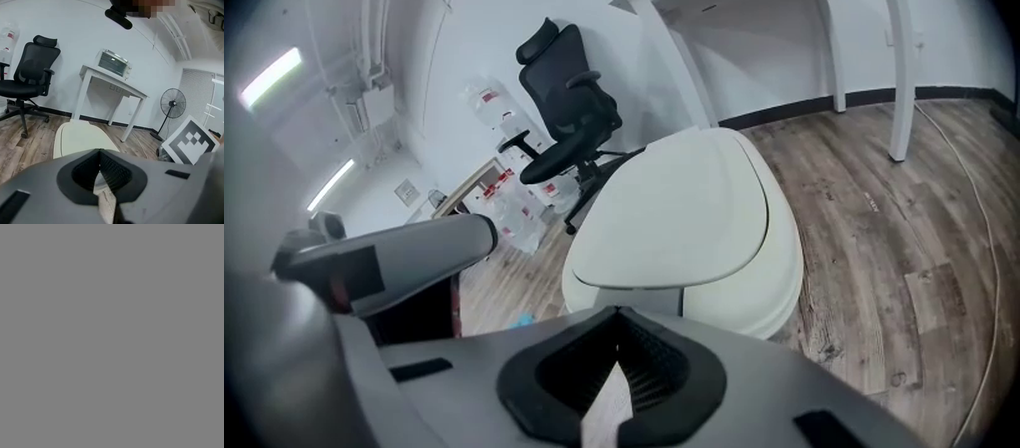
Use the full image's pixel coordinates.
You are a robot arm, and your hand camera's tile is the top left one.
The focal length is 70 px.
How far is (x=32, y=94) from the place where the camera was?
34.8 centimetres

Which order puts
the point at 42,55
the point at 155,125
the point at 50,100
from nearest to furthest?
the point at 42,55 → the point at 50,100 → the point at 155,125

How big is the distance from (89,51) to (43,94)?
2.918 feet

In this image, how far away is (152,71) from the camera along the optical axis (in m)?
1.573

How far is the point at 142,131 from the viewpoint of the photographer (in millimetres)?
1982

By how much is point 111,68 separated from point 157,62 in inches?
64.76

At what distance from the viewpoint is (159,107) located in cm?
220.0

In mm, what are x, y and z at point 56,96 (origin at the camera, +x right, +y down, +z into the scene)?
(-820, -243, 897)

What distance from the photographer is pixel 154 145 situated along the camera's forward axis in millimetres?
1376

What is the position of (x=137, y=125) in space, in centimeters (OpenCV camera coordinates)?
(69.2, 36.6, 198.1)

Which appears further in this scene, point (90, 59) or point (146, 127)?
point (146, 127)

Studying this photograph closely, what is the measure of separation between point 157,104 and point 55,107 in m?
2.507

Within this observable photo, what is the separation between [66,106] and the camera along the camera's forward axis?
1.027 metres

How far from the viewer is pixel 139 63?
1349 millimetres

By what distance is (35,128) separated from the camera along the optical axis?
1.734 feet

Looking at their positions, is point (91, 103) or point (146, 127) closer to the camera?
point (91, 103)

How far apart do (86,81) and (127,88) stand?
422mm
